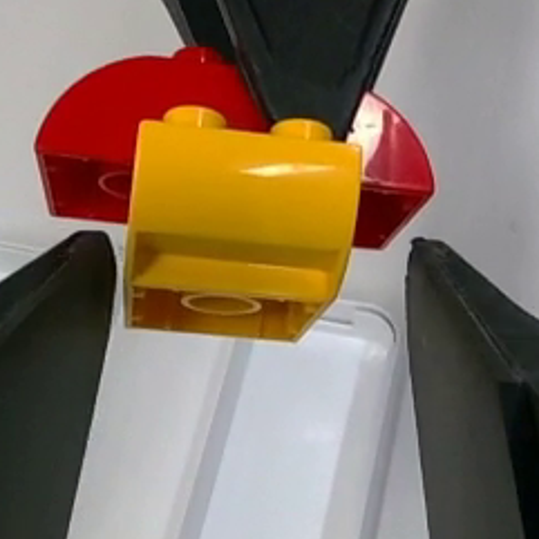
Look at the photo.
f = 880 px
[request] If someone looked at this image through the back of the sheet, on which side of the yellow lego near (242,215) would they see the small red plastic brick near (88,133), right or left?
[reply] right
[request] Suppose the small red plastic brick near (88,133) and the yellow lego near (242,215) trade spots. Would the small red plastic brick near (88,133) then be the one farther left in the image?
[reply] no
